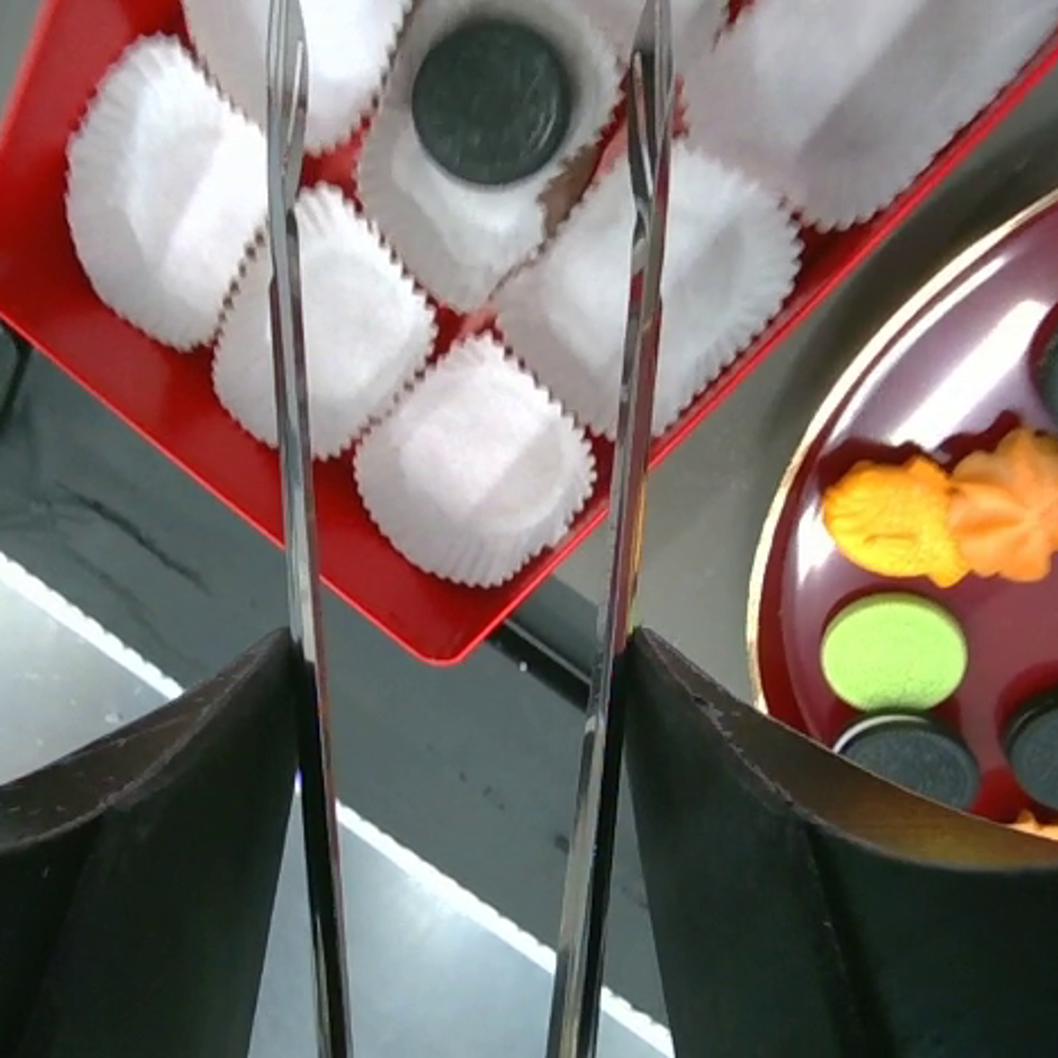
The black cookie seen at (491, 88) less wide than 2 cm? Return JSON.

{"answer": false}

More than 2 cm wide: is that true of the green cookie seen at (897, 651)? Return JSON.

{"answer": true}

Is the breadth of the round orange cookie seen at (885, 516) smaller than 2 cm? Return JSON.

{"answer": false}

